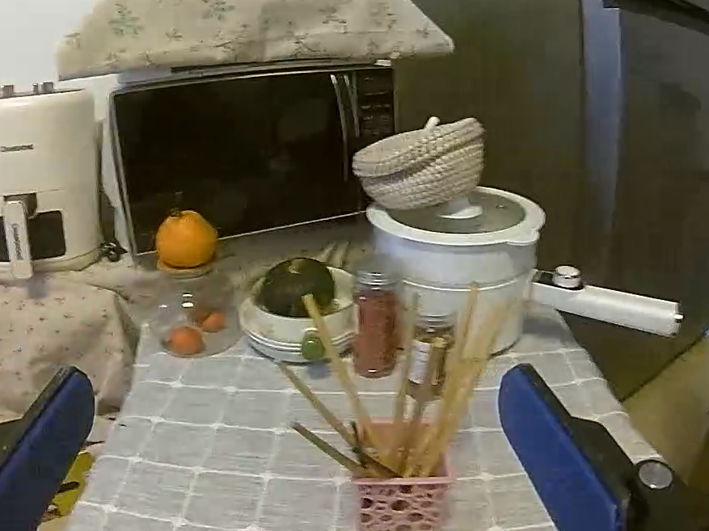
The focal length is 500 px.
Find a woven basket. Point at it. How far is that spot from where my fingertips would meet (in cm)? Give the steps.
Where the fingertips would meet: at (298, 362), depth ≈ 13.1 cm
Woven basket: at (420, 165), depth ≈ 58.4 cm
Forward = object depth − fingertip depth = 58.4 − 13.1 = 45.3 cm
Right of the fingertips ≈ 14.6 cm
Down from the fingertips ≈ -11.5 cm
Straight-line distance = √(forward² + right² + down²) = √(45.3² + 14.6² + (-11.5)²) = 49.0 cm
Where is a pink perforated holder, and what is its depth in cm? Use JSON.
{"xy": [400, 508], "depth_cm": 34.1}
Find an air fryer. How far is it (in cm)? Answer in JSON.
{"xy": [29, 189], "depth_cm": 67.9}
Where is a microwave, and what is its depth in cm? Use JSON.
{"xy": [251, 157], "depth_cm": 74.0}
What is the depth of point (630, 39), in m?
0.555
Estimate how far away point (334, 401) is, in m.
0.569
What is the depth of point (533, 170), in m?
0.774
